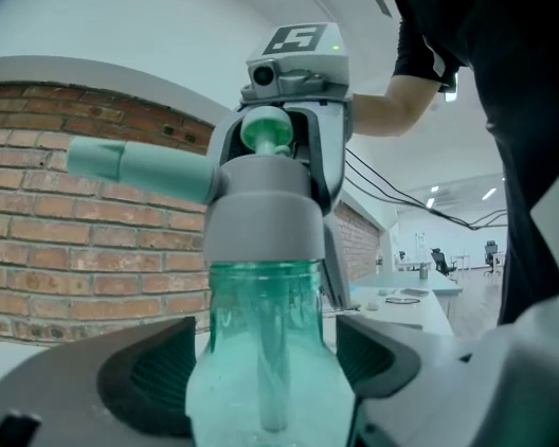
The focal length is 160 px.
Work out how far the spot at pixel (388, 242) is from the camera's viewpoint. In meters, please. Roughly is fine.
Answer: Maybe 2.63 m.
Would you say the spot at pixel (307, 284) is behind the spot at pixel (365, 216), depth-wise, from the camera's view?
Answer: No.
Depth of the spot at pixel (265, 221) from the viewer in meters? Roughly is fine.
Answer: Approximately 0.08 m.
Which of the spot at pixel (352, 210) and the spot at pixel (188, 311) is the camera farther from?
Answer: It's the spot at pixel (352, 210).
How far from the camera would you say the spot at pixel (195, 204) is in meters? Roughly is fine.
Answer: Looks like 0.45 m.
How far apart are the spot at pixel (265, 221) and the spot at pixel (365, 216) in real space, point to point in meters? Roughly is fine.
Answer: That's roughly 1.96 m.
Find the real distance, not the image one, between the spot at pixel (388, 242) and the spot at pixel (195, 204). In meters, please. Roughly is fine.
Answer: Roughly 3.15 m.
